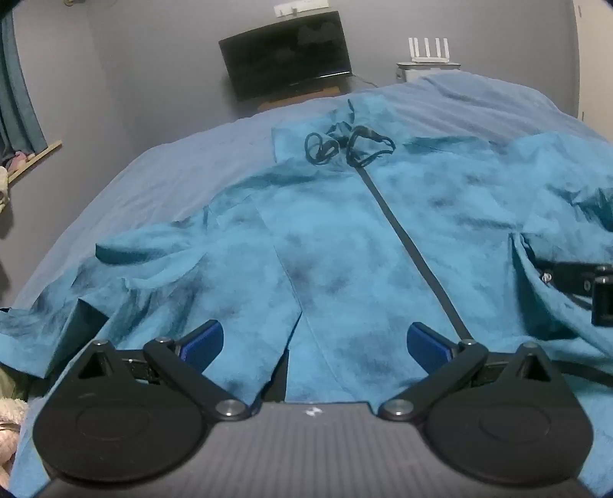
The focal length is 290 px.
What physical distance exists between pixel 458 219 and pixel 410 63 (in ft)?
5.379

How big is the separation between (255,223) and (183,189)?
1.045ft

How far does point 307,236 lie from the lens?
404mm

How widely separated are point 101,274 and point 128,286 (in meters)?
0.255

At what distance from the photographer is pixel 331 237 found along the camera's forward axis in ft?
1.314

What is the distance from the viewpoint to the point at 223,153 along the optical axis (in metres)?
0.741

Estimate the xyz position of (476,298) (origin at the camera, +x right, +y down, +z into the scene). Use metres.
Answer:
(0.183, 0.046, 0.284)

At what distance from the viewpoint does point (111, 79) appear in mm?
1570

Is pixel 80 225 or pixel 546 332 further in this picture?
pixel 80 225

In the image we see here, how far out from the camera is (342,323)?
280mm

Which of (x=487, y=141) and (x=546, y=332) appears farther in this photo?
(x=487, y=141)

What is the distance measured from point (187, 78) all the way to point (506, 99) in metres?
2.035

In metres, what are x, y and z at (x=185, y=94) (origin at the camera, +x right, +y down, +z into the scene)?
(-0.975, -1.233, 1.733)

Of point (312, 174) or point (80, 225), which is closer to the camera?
point (312, 174)

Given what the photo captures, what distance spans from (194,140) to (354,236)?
0.861 meters

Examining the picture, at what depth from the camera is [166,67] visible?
62.23 inches

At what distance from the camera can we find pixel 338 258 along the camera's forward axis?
1.210ft

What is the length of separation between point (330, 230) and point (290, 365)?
0.227 m

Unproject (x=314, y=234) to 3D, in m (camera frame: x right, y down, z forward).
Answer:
(0.000, -0.033, 0.406)

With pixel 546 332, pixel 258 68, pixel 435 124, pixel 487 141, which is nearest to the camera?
pixel 546 332

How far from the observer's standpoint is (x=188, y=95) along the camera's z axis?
1.742 m

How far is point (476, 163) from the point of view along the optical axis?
46.7cm

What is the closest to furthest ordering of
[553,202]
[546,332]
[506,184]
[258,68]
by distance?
[546,332], [553,202], [506,184], [258,68]
